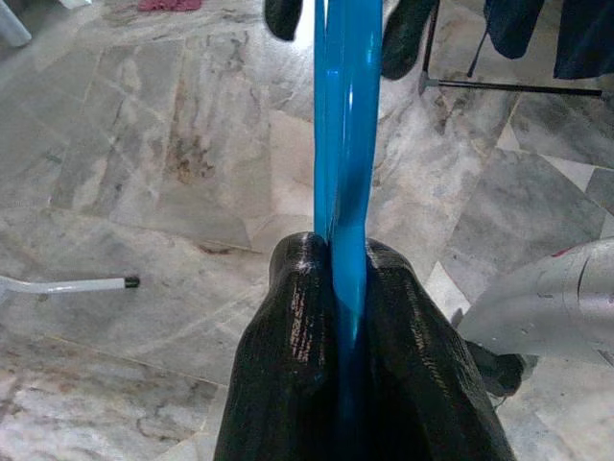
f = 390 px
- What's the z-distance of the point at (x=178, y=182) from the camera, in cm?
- Maybe 102.0 cm.
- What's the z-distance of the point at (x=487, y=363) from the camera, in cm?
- Maybe 45.1 cm.
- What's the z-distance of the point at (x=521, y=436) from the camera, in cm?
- Maybe 72.4 cm.
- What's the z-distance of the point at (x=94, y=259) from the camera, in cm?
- Maybe 91.7 cm.
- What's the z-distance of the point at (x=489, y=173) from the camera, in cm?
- Maybe 99.6 cm.
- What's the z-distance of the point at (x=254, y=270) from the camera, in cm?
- Maybe 88.2 cm.
